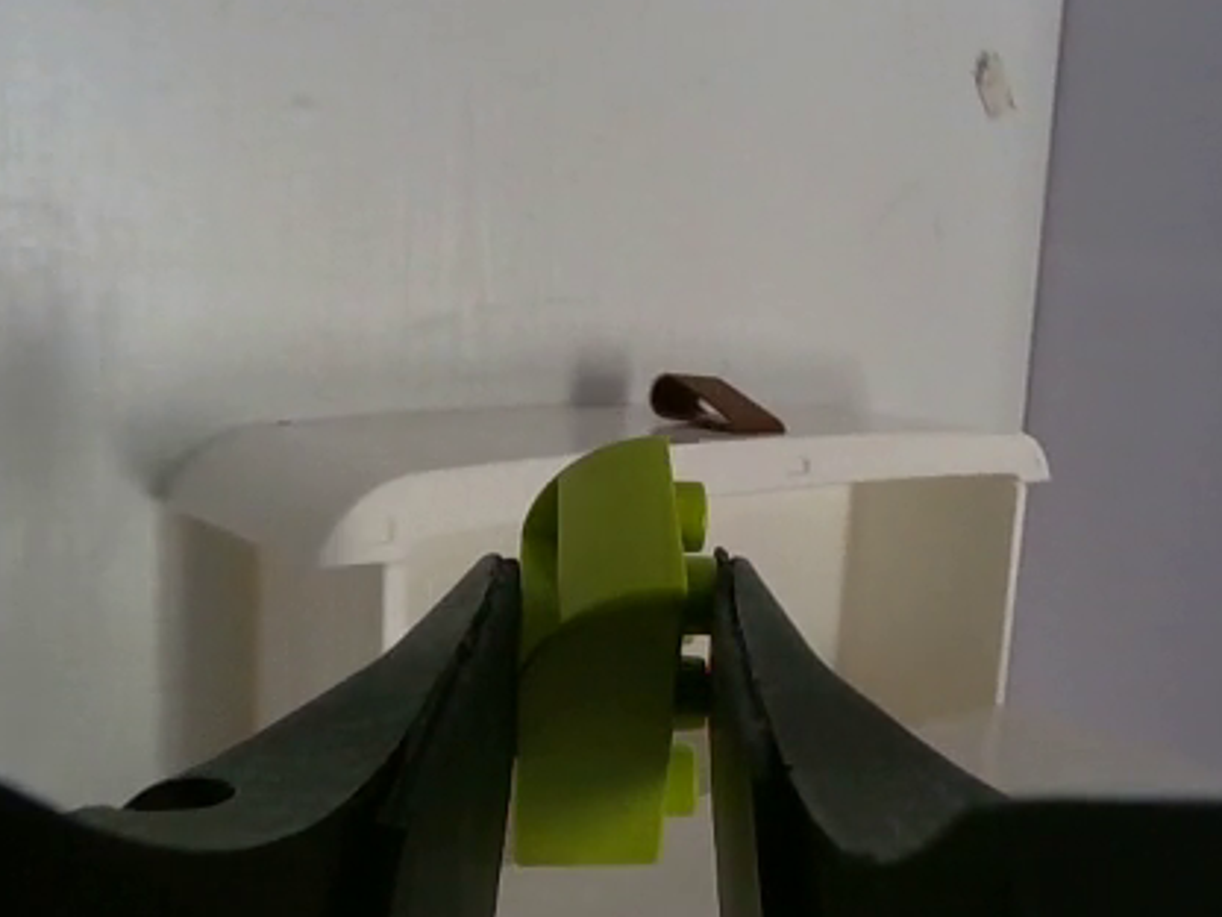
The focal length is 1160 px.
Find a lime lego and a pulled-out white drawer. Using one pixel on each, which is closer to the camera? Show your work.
Lime lego: at (600, 686), depth: about 13.2 cm
Pulled-out white drawer: at (459, 501), depth: about 22.9 cm
Depths: 13.2 < 22.9
Answer: lime lego
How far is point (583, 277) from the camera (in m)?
0.339
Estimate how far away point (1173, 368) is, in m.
0.480
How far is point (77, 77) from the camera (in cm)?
23.8
